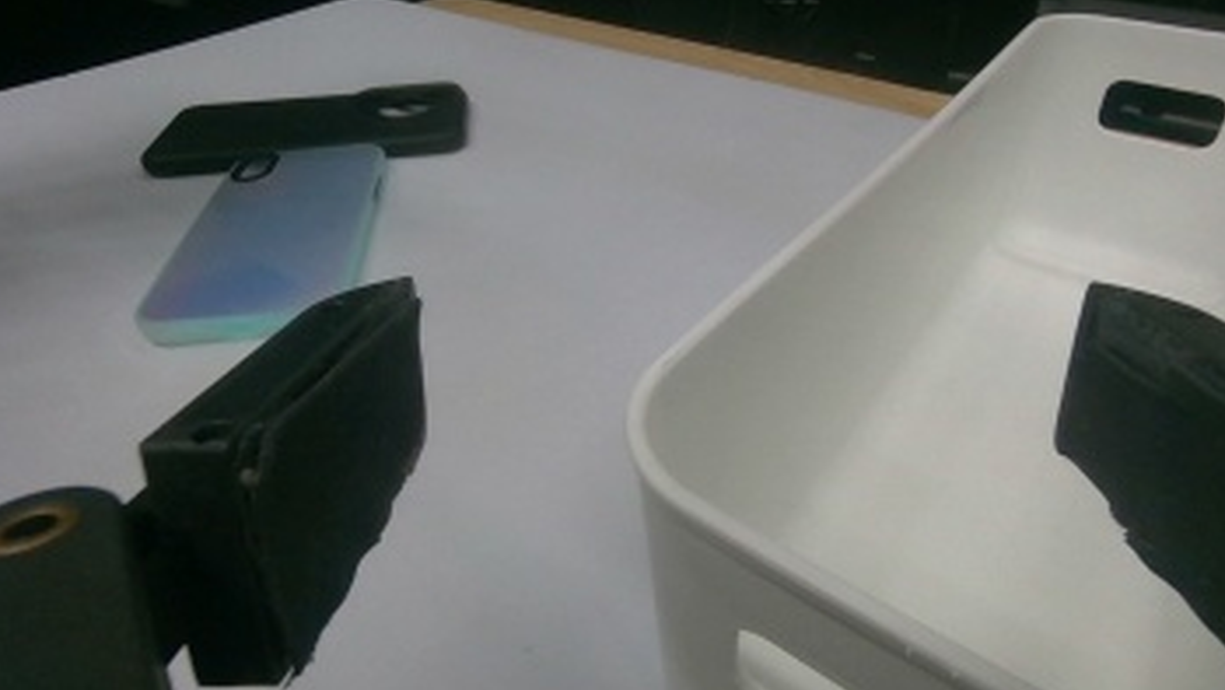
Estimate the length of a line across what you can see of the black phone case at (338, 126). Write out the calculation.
Real size ≈ 16.9 cm
Edge pixels: (150, 143), (467, 115)
Apparent size = sqrt((467 - 150)^2 + (143 - 115)^2) = 318 px
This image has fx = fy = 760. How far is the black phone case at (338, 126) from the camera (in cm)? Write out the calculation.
Distance from the camera = focal length * real size / apparent size = 760 * 16.9 / 318 = 40.4 cm
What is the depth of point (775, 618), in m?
0.103
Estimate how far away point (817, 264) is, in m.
0.164
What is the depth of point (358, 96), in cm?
45.5
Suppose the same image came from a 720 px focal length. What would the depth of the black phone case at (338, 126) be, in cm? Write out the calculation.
Distance from the camera = focal length * real size / apparent size = 720 * 16.9 / 318 = 38.3 cm
